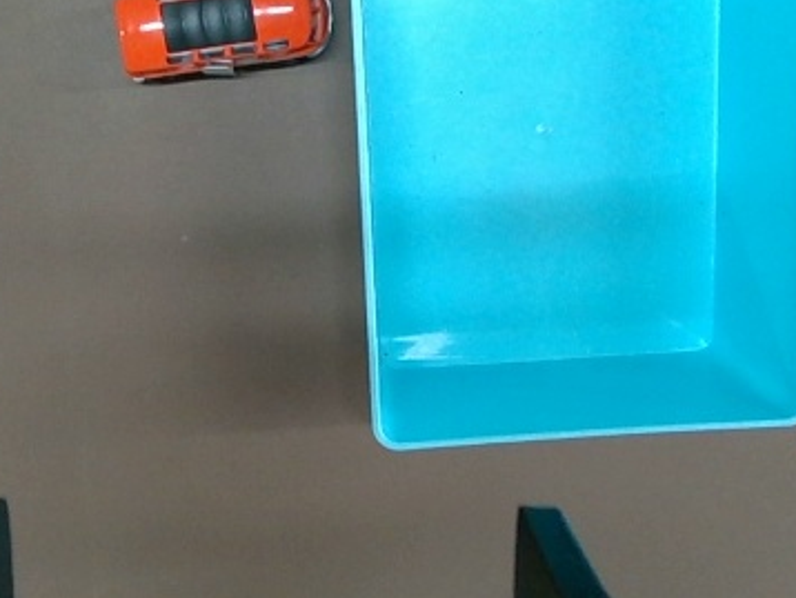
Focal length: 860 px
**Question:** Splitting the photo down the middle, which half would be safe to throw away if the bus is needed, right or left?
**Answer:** Right

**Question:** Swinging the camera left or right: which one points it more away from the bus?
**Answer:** Right

